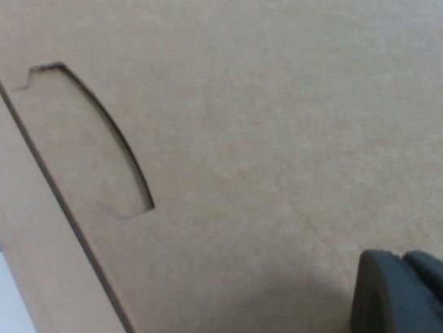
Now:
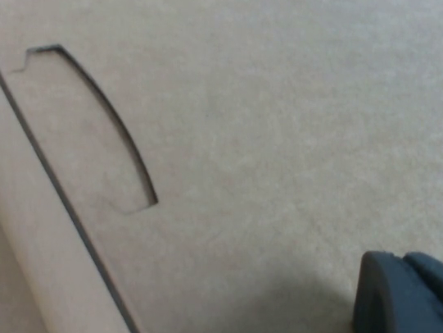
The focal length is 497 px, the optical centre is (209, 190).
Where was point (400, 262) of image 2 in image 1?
on the gripper
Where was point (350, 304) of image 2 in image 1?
moved
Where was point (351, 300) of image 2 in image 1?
moved
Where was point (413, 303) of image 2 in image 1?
on the gripper
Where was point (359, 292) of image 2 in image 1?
on the gripper
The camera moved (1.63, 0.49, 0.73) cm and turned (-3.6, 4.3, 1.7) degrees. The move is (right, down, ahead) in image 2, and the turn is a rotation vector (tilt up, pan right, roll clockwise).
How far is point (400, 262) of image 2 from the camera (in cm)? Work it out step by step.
Same point in image 1: it moves with the camera, so can't triangulate
Depth: about 11.1 cm
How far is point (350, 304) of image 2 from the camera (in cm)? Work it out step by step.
Same point in image 1: it moved, so can't triangulate
Depth: about 11.5 cm
